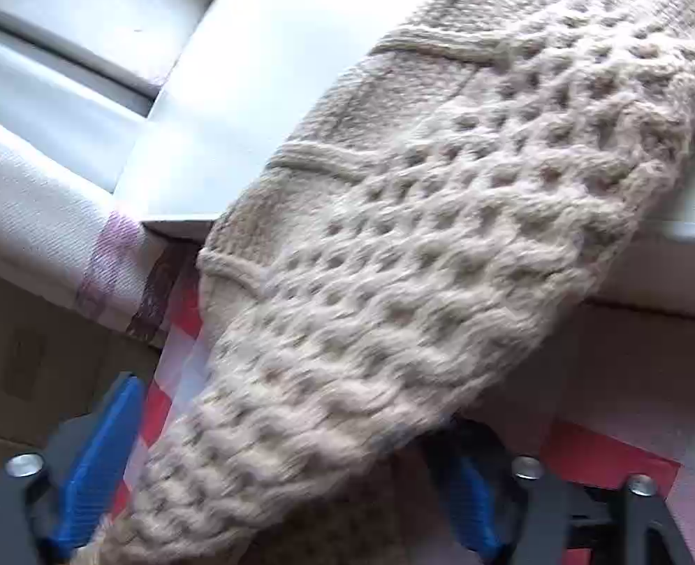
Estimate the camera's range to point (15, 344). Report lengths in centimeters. 80.6 centimeters
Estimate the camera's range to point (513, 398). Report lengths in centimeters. 14.0 centimeters
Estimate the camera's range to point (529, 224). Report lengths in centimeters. 7.3 centimeters
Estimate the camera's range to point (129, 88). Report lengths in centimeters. 50.0 centimeters
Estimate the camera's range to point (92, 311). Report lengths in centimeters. 37.0 centimeters
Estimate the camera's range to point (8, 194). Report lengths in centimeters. 26.8 centimeters
